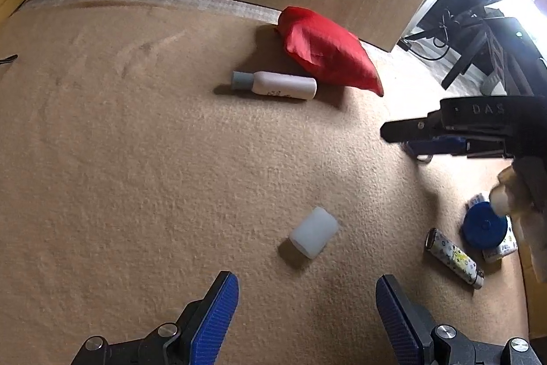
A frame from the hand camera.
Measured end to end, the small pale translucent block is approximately 1.2 inches.
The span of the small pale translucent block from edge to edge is 0.8 inches.
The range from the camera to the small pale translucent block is 6.6 inches.
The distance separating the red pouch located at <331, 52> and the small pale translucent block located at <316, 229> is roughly 6.1 inches.
